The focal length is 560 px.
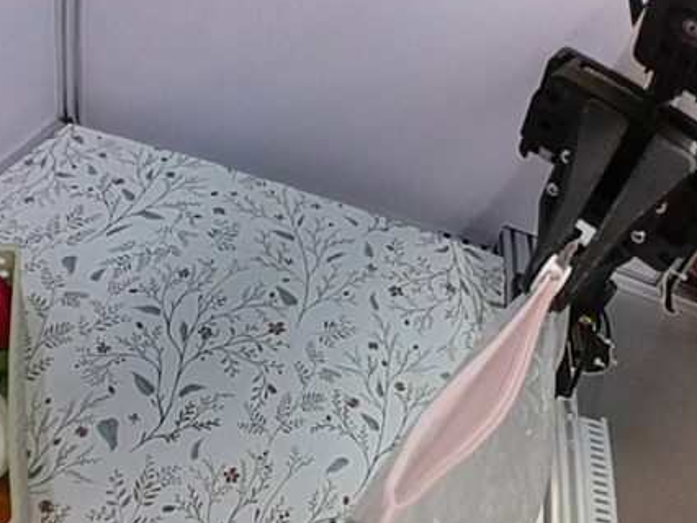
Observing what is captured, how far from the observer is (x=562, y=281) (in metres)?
0.19

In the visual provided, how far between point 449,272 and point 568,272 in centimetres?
53.9

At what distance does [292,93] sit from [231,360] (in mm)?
409

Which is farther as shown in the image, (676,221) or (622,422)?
(622,422)

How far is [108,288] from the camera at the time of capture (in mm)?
565

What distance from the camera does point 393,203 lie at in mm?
840

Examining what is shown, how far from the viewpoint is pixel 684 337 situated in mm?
736

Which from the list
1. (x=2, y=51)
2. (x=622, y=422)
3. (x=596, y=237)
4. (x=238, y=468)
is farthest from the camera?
(x=2, y=51)

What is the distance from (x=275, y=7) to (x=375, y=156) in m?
0.26

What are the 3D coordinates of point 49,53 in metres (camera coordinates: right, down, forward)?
(-0.460, -0.324, 0.738)

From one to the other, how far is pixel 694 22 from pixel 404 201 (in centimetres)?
68.9

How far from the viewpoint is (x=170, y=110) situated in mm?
822

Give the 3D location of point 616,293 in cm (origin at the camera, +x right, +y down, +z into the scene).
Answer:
(40.4, 4.8, 77.8)

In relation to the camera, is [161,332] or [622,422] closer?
[161,332]

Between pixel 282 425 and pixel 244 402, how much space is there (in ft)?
0.14

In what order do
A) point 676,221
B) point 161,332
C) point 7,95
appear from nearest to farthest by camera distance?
1. point 676,221
2. point 161,332
3. point 7,95

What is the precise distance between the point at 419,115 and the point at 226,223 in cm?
30.0

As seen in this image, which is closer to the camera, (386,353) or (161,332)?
(161,332)

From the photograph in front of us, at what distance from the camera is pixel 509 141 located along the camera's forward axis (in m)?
0.74

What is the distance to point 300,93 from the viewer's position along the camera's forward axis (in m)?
0.76

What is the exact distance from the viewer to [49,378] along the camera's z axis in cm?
46.3

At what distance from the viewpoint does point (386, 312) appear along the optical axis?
63.7 centimetres

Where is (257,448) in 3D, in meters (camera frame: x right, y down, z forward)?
(-0.080, 0.165, 0.469)
